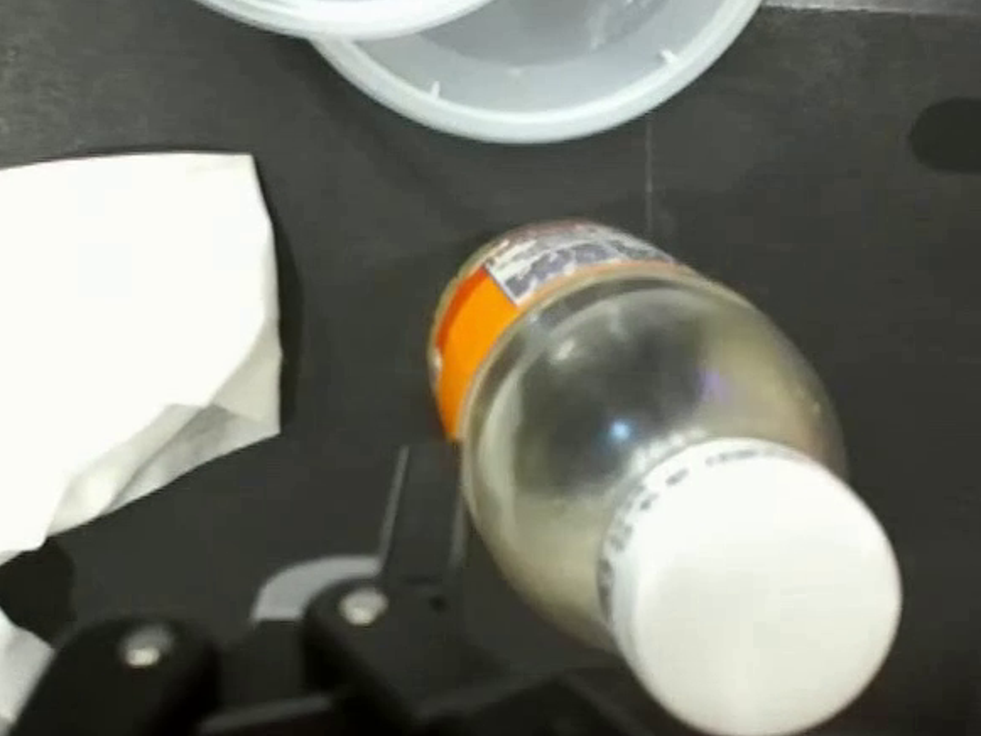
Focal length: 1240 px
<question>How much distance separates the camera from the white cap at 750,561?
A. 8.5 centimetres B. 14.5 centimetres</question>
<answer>B</answer>
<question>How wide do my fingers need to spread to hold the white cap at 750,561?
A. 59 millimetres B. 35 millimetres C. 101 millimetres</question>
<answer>B</answer>
